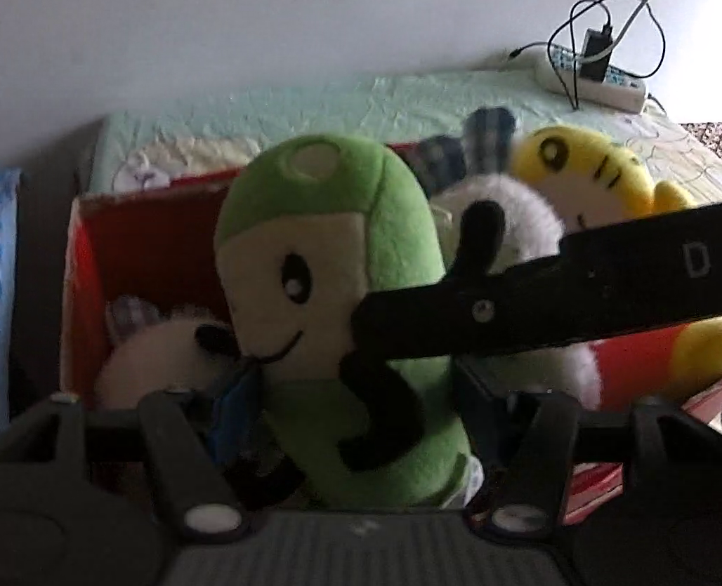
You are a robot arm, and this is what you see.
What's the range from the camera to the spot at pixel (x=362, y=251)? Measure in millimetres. ~124 mm.
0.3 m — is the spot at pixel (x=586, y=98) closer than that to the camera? No.
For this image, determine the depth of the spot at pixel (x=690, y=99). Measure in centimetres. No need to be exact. ~91 cm.
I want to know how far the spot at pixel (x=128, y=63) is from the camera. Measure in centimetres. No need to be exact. ~52 cm.
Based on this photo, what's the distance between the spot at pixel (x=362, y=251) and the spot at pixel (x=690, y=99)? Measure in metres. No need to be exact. ~1.13 m.
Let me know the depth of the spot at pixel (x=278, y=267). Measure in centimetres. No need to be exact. ~13 cm.
